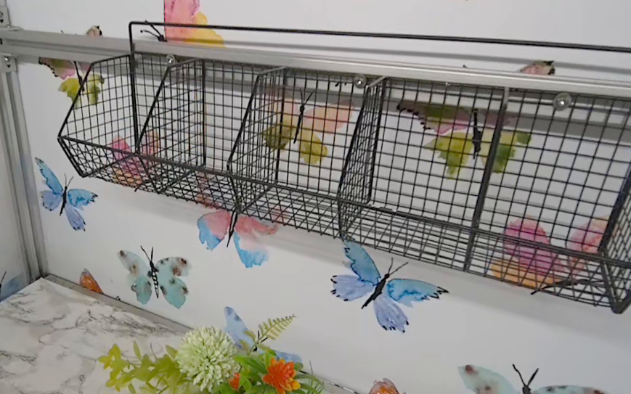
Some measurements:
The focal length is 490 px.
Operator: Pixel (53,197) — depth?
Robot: 790 millimetres
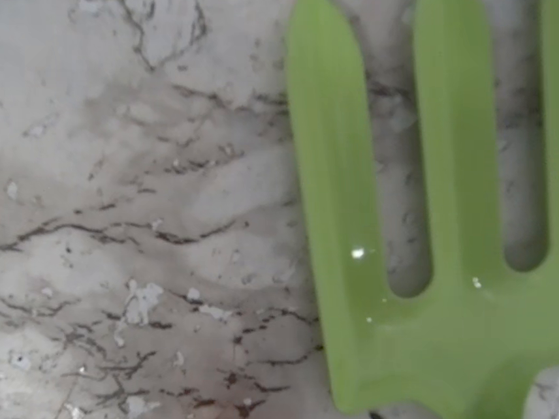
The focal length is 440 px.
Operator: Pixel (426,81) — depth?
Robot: 103 millimetres
